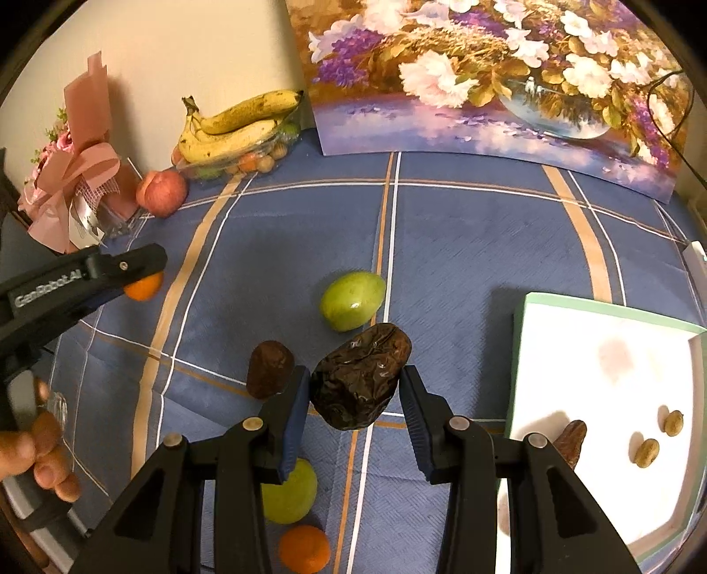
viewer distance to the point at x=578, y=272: 17.9 cm.
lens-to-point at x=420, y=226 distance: 23.3 cm.
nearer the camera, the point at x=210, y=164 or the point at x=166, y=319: The point at x=166, y=319.
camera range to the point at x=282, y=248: 25.4 cm.
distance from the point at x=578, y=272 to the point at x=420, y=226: 15.7 cm.
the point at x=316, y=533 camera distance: 12.6 cm.
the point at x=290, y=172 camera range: 31.6 cm.
